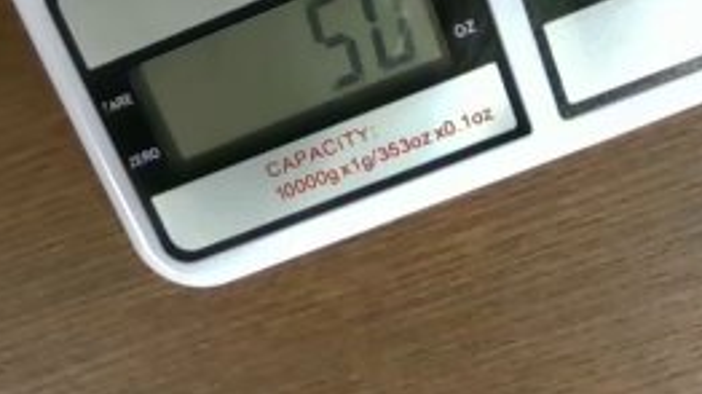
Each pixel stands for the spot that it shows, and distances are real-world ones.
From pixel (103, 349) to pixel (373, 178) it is 69mm.
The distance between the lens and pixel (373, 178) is 155mm.
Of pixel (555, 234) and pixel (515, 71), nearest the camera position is pixel (515, 71).
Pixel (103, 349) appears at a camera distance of 178mm.
